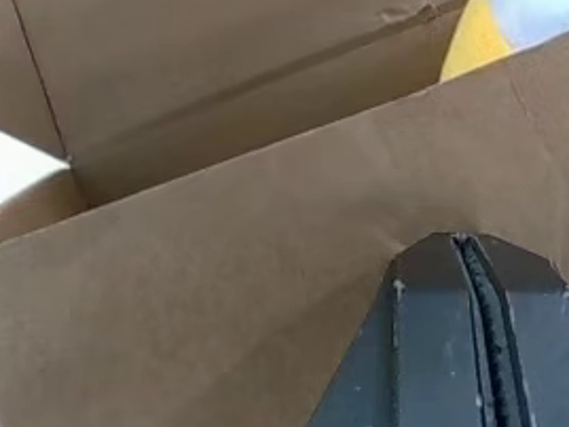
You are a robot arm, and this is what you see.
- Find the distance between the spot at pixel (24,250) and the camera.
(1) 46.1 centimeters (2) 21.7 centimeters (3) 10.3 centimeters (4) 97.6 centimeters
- 3
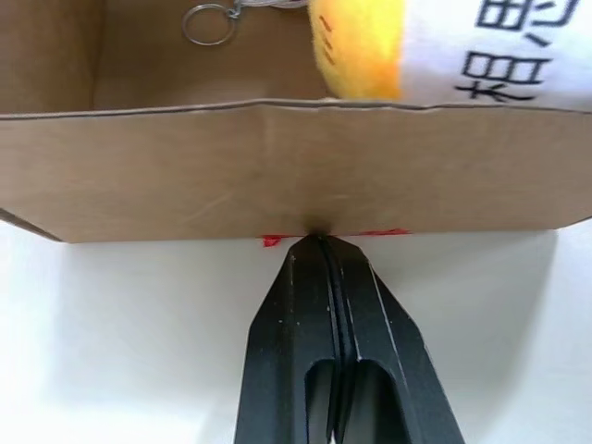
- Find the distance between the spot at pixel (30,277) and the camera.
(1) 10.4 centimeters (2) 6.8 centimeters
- 1
